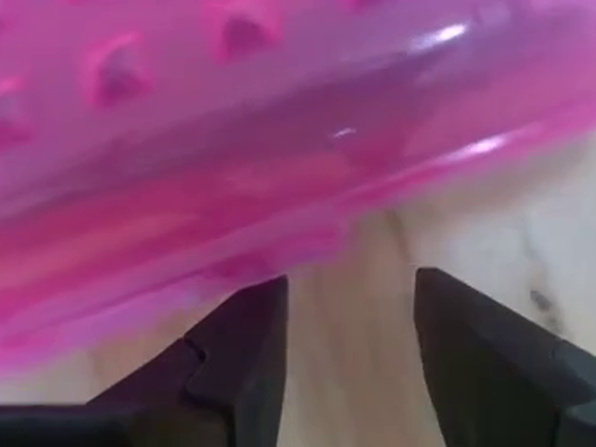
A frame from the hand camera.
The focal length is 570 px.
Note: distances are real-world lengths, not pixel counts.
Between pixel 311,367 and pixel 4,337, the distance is 67 millimetres.
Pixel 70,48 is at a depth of 72 millimetres.
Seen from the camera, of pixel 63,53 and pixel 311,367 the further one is pixel 311,367.
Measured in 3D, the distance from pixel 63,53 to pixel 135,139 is 16 millimetres.
